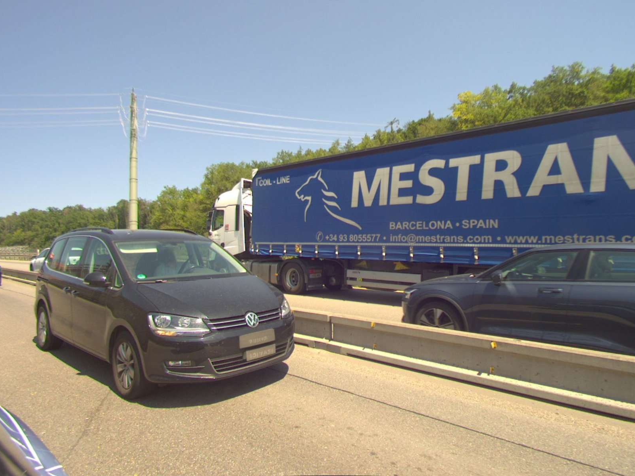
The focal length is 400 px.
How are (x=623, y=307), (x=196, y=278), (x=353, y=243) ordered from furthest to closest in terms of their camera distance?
(x=353, y=243) > (x=196, y=278) > (x=623, y=307)

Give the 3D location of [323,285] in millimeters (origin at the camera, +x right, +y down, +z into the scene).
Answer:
(192, 1352, 11683)

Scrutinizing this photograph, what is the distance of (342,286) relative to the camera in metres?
11.1

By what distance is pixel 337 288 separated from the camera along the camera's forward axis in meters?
11.0

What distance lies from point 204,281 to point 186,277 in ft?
0.74

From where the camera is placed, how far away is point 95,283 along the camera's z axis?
16.1 feet

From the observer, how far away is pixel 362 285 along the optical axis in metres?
11.4

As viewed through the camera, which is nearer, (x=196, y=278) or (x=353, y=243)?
(x=196, y=278)

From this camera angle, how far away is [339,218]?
35.6 feet

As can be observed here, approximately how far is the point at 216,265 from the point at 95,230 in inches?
87.4

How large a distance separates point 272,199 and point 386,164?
17.9 feet

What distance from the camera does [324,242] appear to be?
1126 centimetres

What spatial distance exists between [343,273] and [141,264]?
6.01m

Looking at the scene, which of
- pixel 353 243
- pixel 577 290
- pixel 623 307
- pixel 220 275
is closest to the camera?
pixel 623 307

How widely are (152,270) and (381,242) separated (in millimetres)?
5535

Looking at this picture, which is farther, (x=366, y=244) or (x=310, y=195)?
(x=310, y=195)

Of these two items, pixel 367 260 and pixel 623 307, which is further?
pixel 367 260

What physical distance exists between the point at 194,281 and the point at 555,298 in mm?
4162

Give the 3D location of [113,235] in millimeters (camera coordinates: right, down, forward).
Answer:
(-2836, -34, 5653)

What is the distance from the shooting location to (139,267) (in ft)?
20.0

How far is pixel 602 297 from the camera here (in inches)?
159

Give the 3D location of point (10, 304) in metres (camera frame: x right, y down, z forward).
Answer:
(-8.11, 1.72, 10.86)

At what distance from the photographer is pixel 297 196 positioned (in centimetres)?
1207
